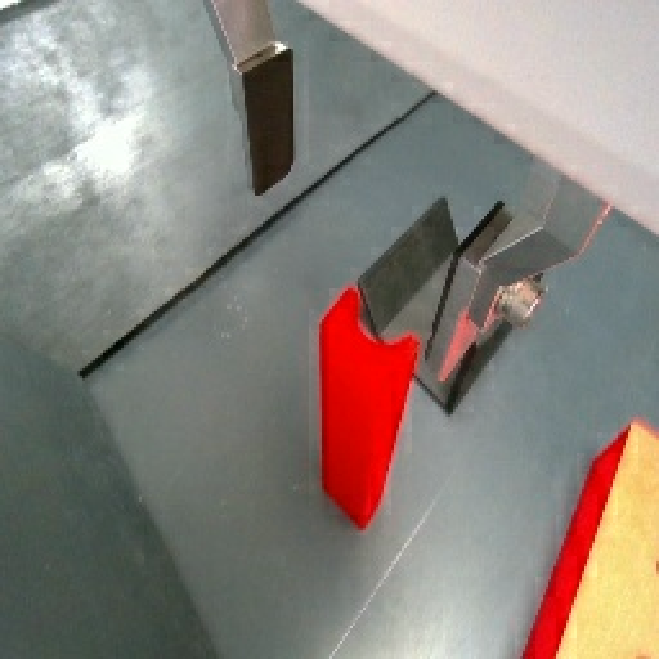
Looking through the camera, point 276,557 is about 274 mm away.
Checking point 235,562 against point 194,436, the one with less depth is point 235,562.
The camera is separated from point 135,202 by 348 mm.
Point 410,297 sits 365 mm from the camera.
